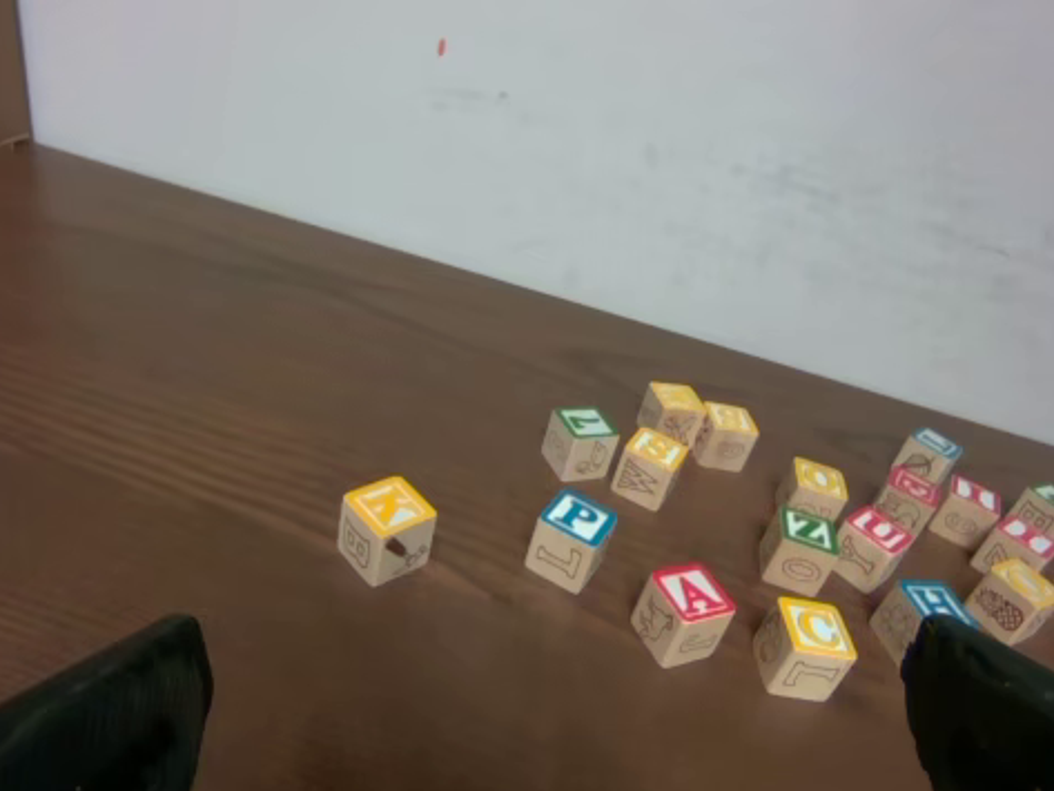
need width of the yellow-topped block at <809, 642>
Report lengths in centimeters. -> approximately 4 cm
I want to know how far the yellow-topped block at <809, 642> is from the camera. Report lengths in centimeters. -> approximately 30 cm
